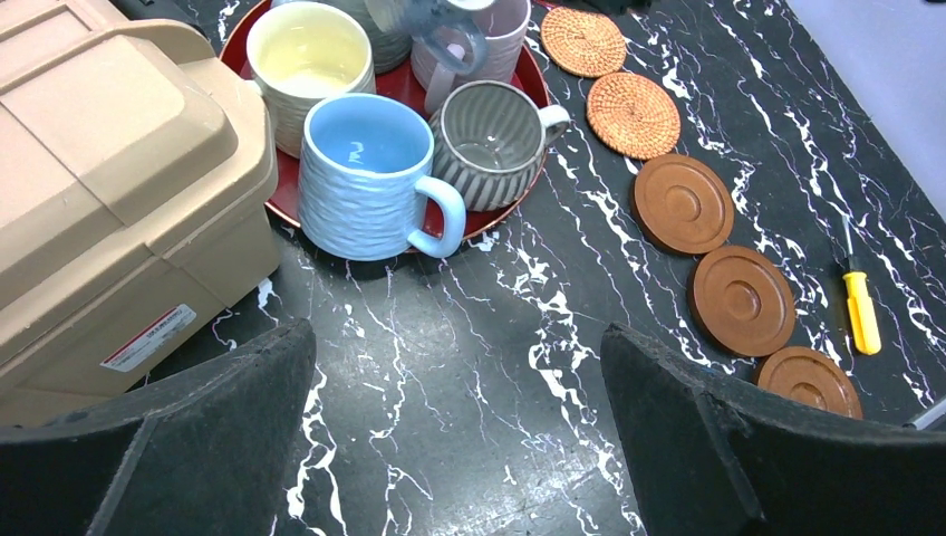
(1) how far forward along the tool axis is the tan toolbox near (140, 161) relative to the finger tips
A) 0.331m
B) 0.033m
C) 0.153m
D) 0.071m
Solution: D)
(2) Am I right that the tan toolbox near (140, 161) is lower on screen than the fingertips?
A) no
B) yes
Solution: A)
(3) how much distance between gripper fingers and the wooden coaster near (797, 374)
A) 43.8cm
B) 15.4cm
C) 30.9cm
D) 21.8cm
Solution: A)
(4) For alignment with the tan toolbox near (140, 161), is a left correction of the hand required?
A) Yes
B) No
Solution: A)
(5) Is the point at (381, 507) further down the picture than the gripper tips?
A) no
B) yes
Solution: B)
